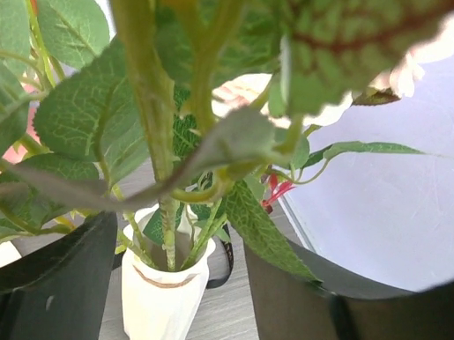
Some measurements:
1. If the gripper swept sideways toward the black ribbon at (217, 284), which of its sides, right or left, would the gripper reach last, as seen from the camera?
Right.
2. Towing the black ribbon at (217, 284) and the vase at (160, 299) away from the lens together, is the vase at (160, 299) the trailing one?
Yes.
